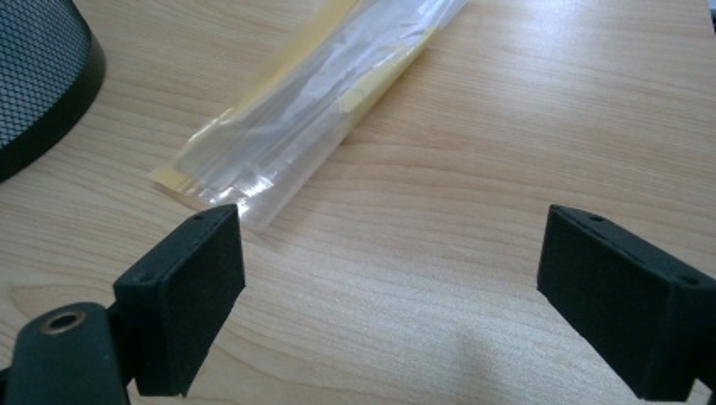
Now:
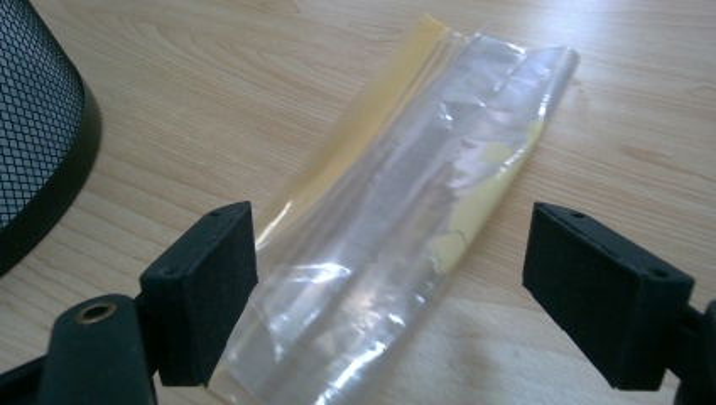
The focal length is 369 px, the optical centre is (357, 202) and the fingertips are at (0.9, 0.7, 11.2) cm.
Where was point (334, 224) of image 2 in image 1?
[281, 103]
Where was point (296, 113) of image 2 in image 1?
[255, 42]
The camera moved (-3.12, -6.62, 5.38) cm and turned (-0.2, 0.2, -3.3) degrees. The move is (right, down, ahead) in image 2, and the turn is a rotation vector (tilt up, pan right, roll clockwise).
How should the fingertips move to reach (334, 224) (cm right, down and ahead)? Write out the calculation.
Match in image 1: (281, 103)
Lens distortion: small
Without the rotation = (281, 103) rotated by (0.2, -0.2, 3.3) degrees = (285, 97)
Disparity in y = 97 - 224 = -127 px
Pixels from centre = 97 - 202 = -105 px
Depth = (focal length * move down - pixels from centre * move ahead) / disparity = (369 * (-6.62) - (-105) * 5.38) / (-127) = (-2442.78 - (-564.9)) / (-127) = -1877.88 / (-127) = 14.8 cm
Right of the camera = (x - centre x) * depth / focal length = (334 - 357) * 14.8 / 369 = -0.9 cm
Down from the camera = (y - centre y) * depth / focal length = (224 - 202) * 14.8 / 369 = 0.9 cm
From the fingertips = (right, down, depth) - fingertips = (-0.9, 0.9, 14.8) - (0.9, 0.7, 11.2) = (-1.8, 0.2, 3.6) cm
Would closing now pinch that exact spot? no
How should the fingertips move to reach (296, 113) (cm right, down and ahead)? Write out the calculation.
Match in image 1: (255, 42)
Lens distortion: small
Without the rotation = (255, 42) rotated by (0.2, -0.2, 3.3) degrees = (263, 35)
Disparity in y = 35 - 113 = -78 px
Pixels from centre = 35 - 202 = -167 px
Depth = (focal length * move down - pixels from centre * move ahead) / disparity = (369 * (-6.62) - (-167) * 5.38) / (-78) = (-2442.78 - (-898.46)) / (-78) = -1544.32 / (-78) = 19.8 cm
Right of the camera = (x - centre x) * depth / focal length = (296 - 357) * 19.8 / 369 = -3.3 cm
Down from the camera = (y - centre y) * depth / focal length = (113 - 202) * 19.8 / 369 = -4.8 cm
From the fingertips = (right, down, depth) - fingertips = (-3.3, -4.8, 19.8) - (0.9, 0.7, 11.2) = (-4.2, -5.5, 8.6) cm
Would closing now pinch that exact spot? no
